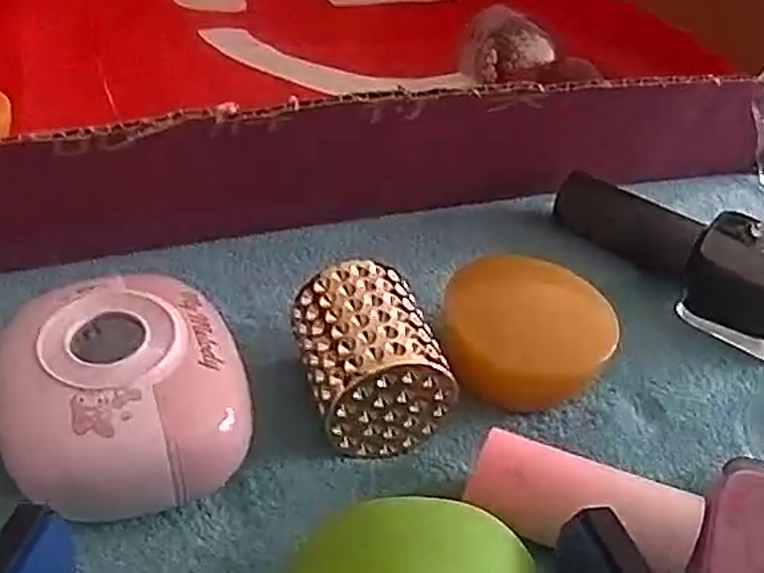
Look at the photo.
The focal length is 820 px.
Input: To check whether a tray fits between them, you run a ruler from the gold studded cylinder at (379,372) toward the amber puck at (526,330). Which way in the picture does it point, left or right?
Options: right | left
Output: right
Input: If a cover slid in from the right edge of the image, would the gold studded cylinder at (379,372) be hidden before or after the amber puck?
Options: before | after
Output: after
